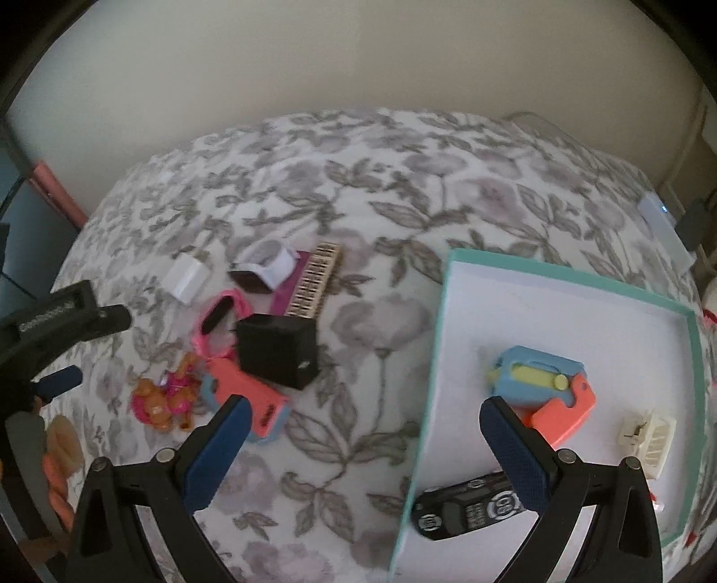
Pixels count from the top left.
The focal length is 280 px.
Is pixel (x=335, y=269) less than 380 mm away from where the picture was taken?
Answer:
yes
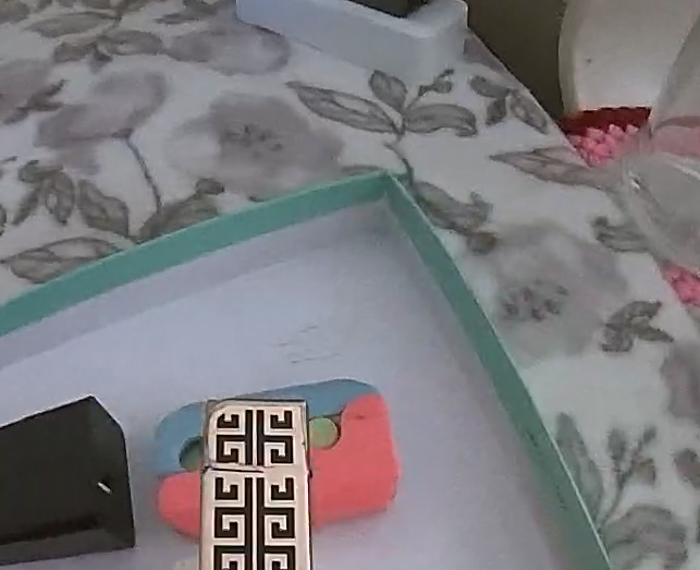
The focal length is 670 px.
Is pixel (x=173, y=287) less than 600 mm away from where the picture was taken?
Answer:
yes
